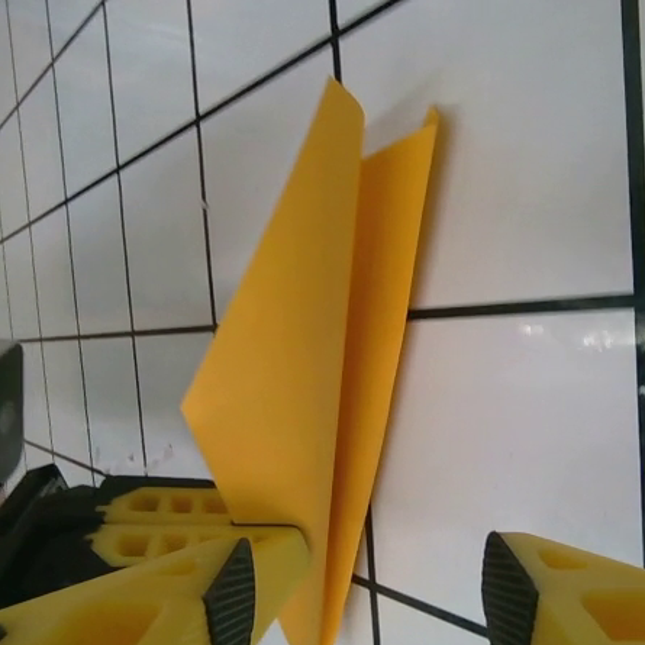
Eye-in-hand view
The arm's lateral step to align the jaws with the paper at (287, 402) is 22 millimeters left.
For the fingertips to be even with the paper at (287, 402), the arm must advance 75 millimeters.
